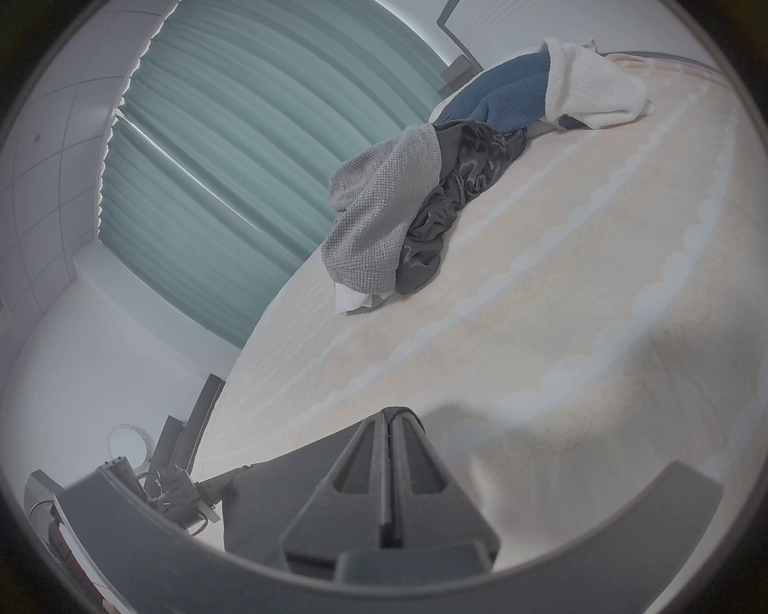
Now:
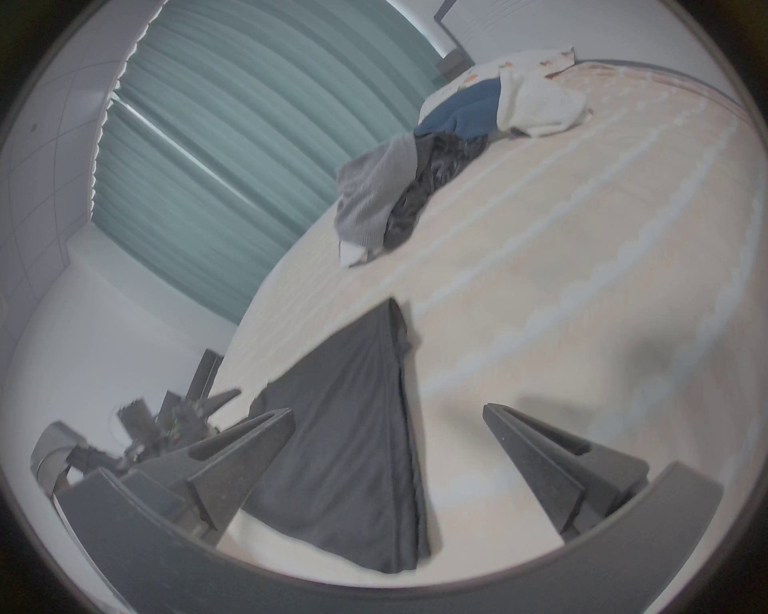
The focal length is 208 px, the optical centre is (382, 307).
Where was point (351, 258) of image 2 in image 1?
[348, 304]
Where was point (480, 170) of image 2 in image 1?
[532, 172]
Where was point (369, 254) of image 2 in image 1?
[374, 299]
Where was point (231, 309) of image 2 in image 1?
[236, 332]
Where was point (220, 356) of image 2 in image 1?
[222, 384]
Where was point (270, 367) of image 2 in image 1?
[254, 432]
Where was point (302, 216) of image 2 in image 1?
[307, 239]
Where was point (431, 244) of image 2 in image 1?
[479, 290]
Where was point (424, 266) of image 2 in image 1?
[473, 337]
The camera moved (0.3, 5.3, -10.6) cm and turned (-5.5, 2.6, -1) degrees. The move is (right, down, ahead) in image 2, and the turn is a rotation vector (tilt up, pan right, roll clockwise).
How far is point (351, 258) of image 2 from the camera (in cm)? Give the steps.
Match in image 1: (348, 304)
Lens distortion: small
Without the rotation = (348, 304) rotated by (5.5, -2.6, 1) degrees = (338, 283)
Disparity in y = 283 - 258 = 25 px
Pixels from centre = 283 - 307 = -24 px
Depth = (focal length * move down - pixels from centre * move ahead) / disparity = (208 * 5.3 - (-24) * (-10.6)) / 25 = (1102.4 - 254.4) / 25 = 848 / 25 = 33.9 cm
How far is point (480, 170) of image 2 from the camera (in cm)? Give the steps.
Match in image 1: (532, 172)
Lens distortion: too large to triangulate
Depth: about 26.2 cm
